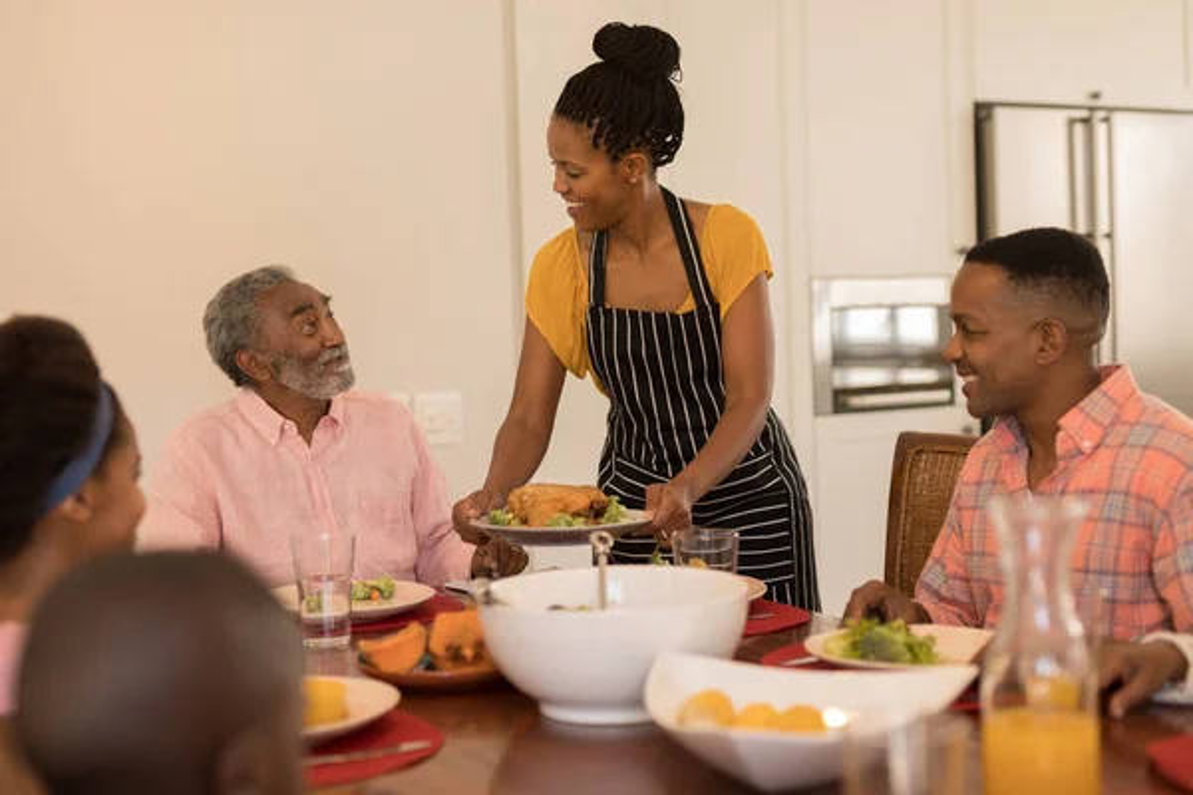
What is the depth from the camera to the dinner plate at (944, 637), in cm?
160.8
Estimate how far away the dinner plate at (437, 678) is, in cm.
160.1
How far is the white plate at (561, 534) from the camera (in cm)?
205.7
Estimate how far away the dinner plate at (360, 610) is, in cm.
206.8
